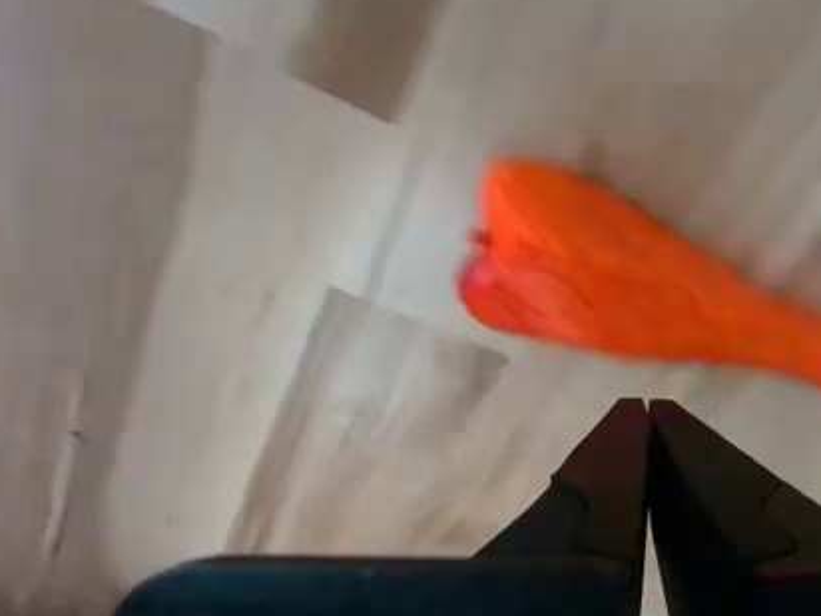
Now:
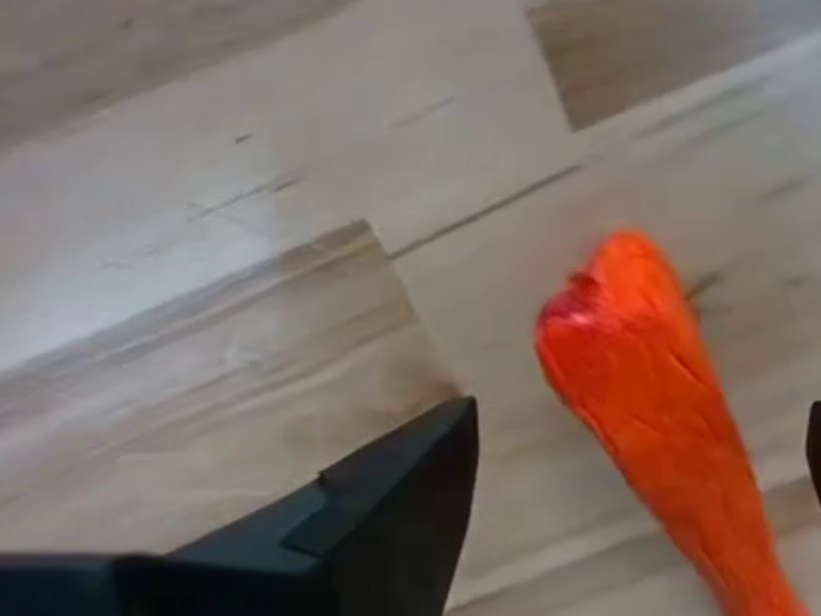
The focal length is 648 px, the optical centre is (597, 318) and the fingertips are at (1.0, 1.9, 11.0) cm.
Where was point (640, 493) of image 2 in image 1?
[647, 357]
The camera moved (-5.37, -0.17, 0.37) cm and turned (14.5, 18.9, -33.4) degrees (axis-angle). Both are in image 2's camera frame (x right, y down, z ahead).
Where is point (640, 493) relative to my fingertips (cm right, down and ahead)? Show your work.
Match in image 1: (647, 357)
Lens distortion: small
Without the rotation = (647, 357) rotated by (-14.5, -18.9, 33.4) degrees = (355, 483)
Shift in x = 355 - 640 = -285 px
Pixels from centre = 355 - 597 = -242 px
Depth = (focal length × move right - pixels from centre × move ahead) / shift = (648 × (-5.37) - (-242) × 0.37) / (-285) = (-3479.76 - (-89.54)) / (-285) = -3390.22 / (-285) = 11.9 cm
Right of the camera = (x - centre x) × depth / focal length = (640 - 597) × 11.9 / 648 = 0.8 cm
Down from the camera = (y - centre y) × depth / focal length = (493 - 318) × 11.9 / 648 = 3.2 cm
From the fingertips = (right, down, depth) - fingertips = (0.8, 3.2, 11.9) - (1.0, 1.9, 11.0) = (-0.2, 1.3, 0.9) cm
Between the fingers? maybe
